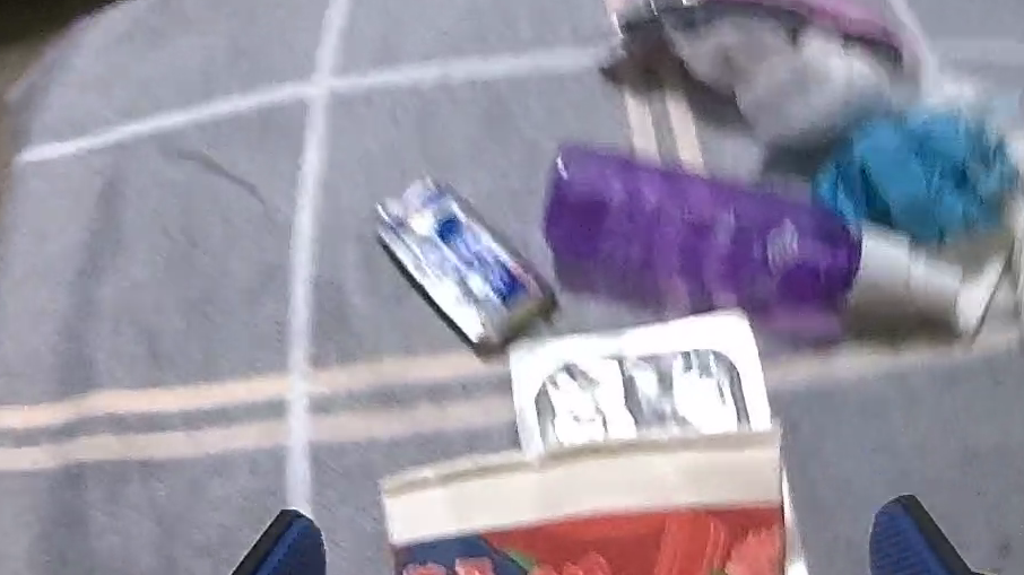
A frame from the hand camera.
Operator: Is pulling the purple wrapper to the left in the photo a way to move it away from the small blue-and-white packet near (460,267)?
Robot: no
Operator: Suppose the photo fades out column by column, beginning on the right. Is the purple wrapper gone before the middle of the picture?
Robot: yes
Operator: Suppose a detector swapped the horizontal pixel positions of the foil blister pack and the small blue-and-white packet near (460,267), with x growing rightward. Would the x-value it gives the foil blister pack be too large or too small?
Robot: too small
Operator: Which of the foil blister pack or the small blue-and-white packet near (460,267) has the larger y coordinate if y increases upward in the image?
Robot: the small blue-and-white packet
